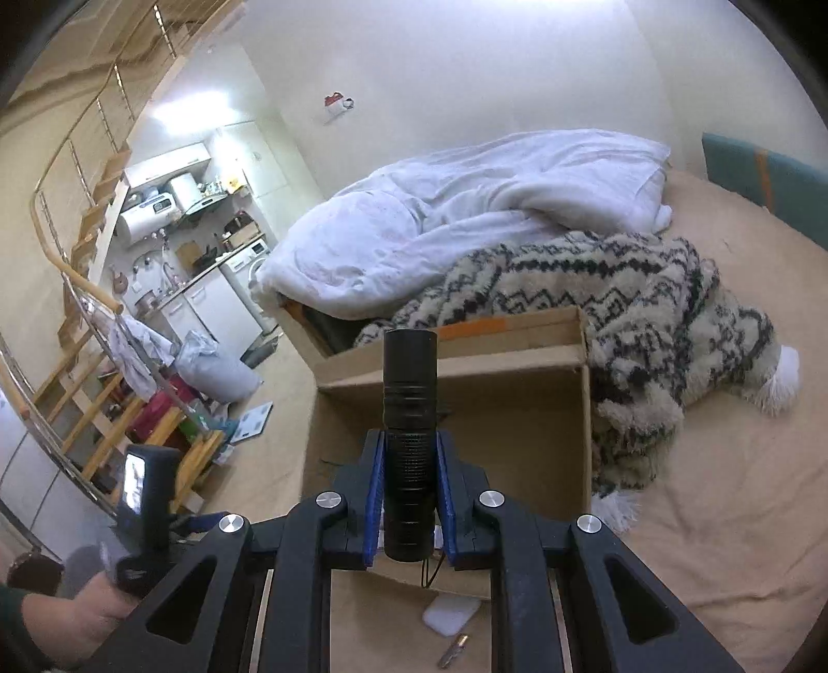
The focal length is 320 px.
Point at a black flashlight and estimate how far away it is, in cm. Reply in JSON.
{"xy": [409, 414], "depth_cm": 10.6}
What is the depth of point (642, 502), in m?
0.24
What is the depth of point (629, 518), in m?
0.24
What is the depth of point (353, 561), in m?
0.06
